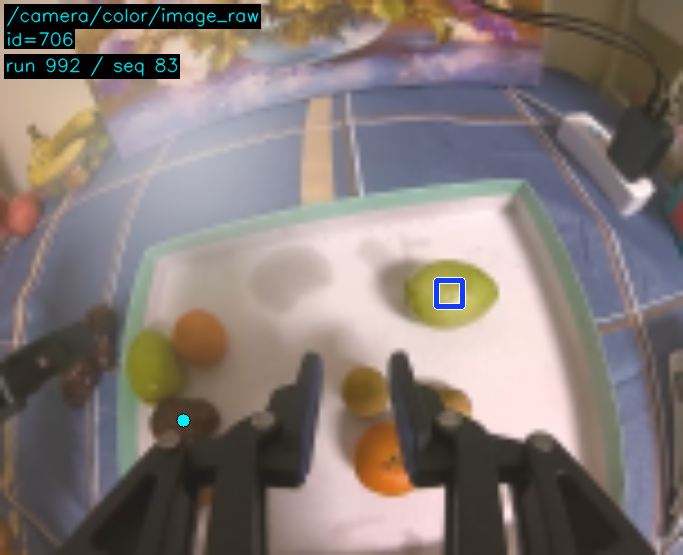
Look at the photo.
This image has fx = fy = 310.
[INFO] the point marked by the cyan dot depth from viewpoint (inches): 5.8
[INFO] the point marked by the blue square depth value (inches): 6.0
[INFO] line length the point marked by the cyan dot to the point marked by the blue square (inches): 6.4
